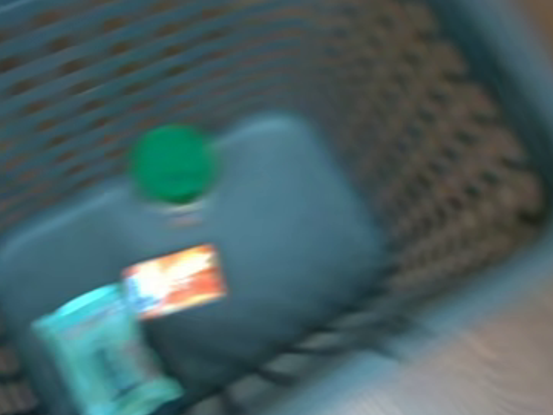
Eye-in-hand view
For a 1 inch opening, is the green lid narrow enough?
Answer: No.
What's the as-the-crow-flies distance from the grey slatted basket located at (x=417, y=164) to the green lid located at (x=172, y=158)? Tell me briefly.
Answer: approx 8.1 inches
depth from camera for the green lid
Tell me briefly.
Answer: Looks like 16.5 inches.
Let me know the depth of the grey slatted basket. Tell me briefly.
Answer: About 16.4 inches.
